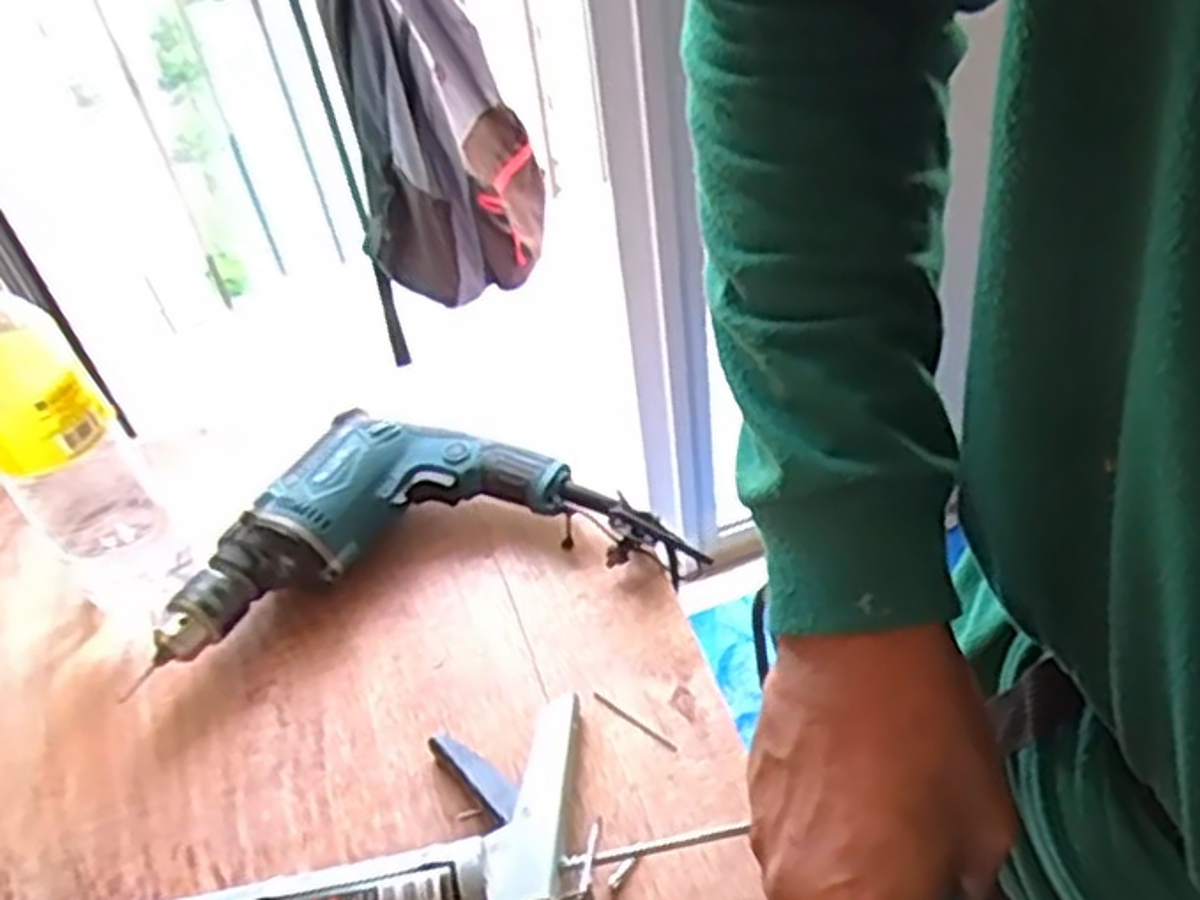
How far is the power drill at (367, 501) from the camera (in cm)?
78.5
